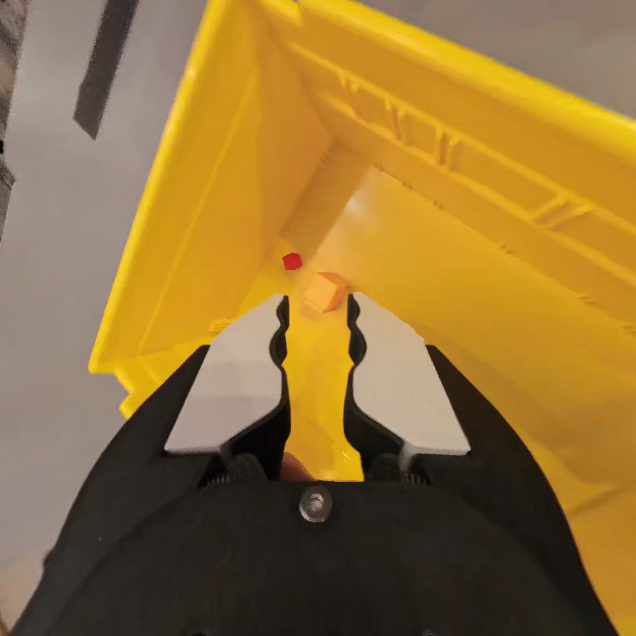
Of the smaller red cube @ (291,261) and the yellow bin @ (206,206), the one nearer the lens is the yellow bin.
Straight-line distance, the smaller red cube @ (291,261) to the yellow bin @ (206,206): 6.9 cm.
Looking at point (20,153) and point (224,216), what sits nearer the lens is point (224,216).
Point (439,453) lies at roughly 6.1 cm from the camera.
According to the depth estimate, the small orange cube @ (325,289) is 18.3 cm from the camera.
